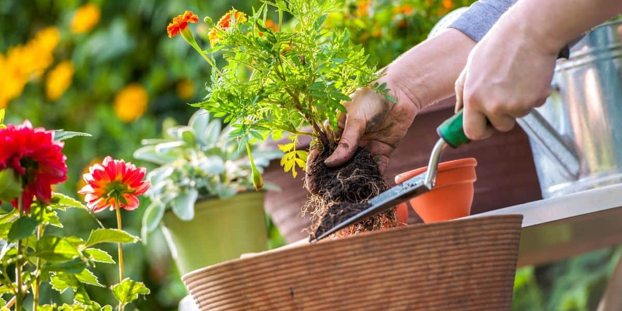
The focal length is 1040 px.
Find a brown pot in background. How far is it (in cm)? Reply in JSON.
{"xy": [413, 152], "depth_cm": 149.3}
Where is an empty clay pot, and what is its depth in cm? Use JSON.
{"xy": [445, 191], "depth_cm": 123.0}
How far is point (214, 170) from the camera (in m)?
1.86
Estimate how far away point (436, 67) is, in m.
1.33
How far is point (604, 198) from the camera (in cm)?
108.9
